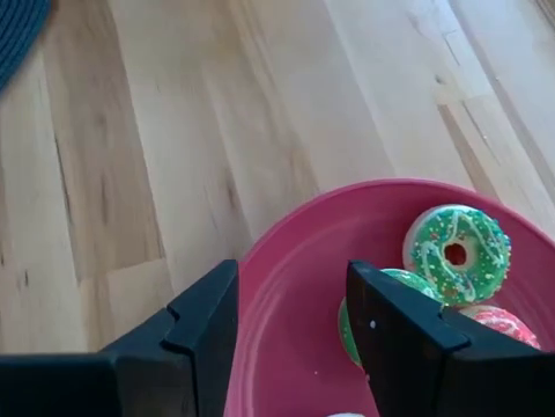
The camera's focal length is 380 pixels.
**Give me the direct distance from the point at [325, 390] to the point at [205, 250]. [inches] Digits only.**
3.6

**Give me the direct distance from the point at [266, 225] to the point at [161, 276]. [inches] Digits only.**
2.4

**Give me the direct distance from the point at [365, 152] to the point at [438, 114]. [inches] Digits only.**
2.4

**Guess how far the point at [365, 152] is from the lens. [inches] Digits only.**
9.1

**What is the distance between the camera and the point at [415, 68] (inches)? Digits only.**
10.1

